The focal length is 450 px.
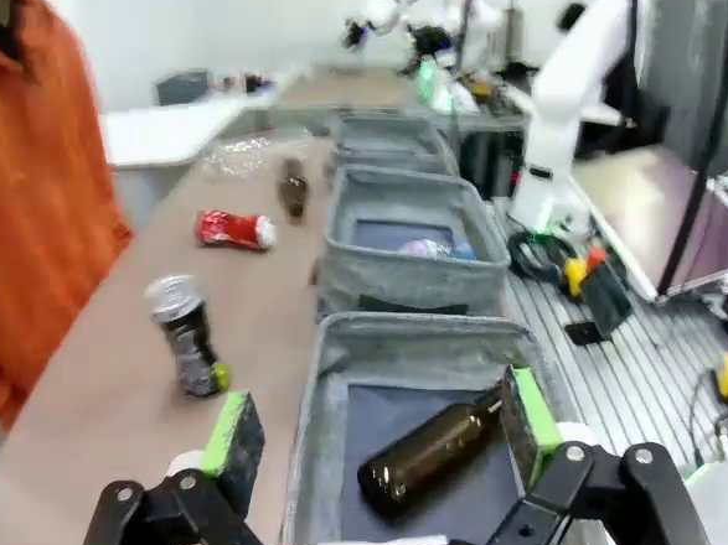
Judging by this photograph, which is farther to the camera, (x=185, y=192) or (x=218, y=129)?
(x=218, y=129)

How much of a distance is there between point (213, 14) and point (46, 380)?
3.321 m

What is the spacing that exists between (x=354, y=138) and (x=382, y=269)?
25.34 inches

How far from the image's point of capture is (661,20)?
2.626 metres

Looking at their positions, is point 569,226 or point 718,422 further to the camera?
point 569,226

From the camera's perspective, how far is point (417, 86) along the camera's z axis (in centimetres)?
243.2

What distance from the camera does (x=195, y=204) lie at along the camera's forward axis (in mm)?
813

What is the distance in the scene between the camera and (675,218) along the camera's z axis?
2.897 ft

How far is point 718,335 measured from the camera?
0.681 metres

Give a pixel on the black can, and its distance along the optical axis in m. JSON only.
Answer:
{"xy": [190, 335], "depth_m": 0.393}

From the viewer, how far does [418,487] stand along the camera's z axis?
0.342 metres

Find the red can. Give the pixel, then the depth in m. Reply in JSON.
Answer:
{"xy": [233, 228], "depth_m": 0.671}

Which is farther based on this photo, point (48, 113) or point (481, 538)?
point (48, 113)

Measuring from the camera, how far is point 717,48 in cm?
216.7

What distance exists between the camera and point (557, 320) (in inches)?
29.94

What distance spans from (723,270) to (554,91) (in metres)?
0.508

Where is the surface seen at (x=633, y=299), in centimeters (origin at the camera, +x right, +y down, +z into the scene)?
(54.8, 5.4, 80.1)

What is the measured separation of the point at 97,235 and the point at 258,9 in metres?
2.976

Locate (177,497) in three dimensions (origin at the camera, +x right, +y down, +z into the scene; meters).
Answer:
(-0.042, 0.051, 0.087)
